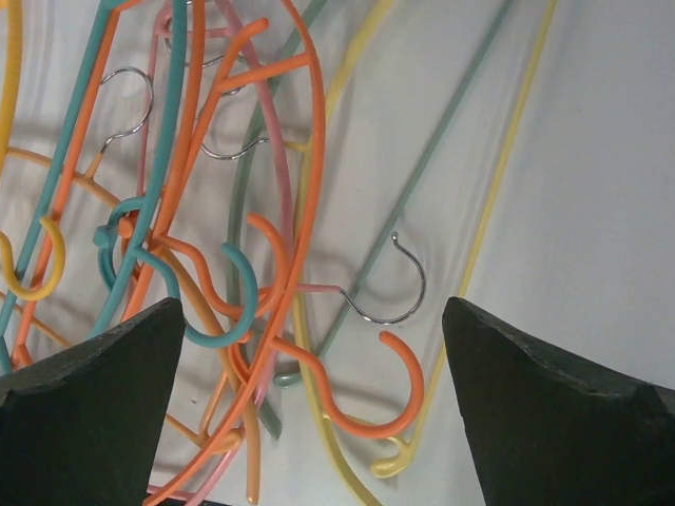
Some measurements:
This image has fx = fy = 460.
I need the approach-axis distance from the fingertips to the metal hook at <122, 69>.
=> around 22.3 cm
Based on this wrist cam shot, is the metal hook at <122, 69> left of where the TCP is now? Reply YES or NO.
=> YES
